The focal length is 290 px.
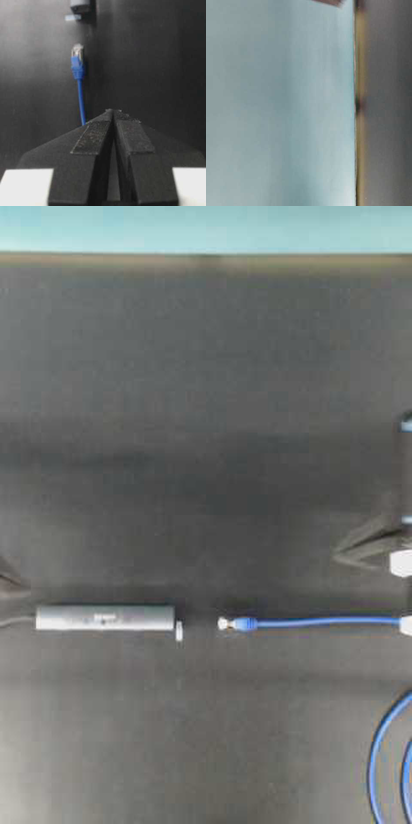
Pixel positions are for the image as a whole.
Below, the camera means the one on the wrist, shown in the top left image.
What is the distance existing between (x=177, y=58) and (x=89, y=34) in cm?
10.0

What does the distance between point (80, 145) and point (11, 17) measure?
27.1cm

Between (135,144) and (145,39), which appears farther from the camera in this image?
(145,39)

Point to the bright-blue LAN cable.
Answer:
[80, 101]

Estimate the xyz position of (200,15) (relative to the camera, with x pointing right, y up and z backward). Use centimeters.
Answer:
(10.7, 9.7, -31.4)

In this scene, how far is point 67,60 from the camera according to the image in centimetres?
31.7

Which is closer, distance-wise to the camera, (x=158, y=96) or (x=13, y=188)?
(x=13, y=188)

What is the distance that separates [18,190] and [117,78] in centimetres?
24.0

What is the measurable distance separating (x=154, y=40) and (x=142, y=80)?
47mm

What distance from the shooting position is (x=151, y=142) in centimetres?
10.6

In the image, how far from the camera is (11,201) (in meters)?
0.08

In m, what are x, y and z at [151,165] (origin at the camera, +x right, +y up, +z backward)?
(0.015, -0.020, -0.089)

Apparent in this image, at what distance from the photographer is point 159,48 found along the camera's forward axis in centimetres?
31.1

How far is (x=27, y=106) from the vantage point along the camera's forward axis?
0.31 metres

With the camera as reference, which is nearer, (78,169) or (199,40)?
(78,169)

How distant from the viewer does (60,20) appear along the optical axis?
324 mm

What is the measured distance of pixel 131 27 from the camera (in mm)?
317

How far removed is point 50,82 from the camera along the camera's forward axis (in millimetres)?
314
